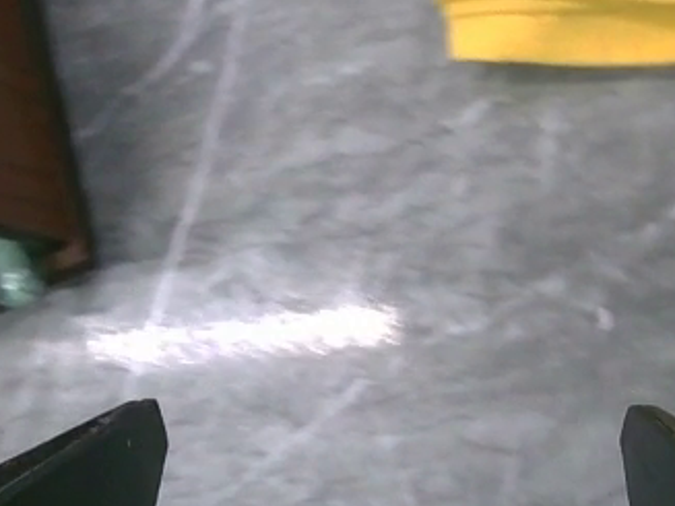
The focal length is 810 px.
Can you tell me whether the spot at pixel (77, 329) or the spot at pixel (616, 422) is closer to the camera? The spot at pixel (616, 422)
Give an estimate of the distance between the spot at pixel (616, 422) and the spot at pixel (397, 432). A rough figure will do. 7 cm
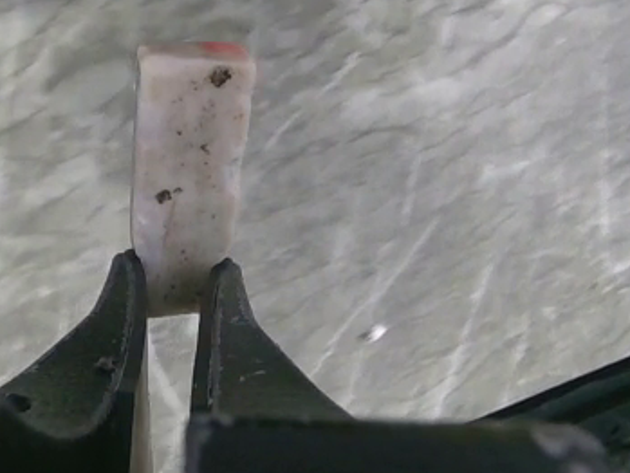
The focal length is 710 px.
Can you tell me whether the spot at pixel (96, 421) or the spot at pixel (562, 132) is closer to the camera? The spot at pixel (96, 421)
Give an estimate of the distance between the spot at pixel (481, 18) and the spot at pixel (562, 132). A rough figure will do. 7 cm
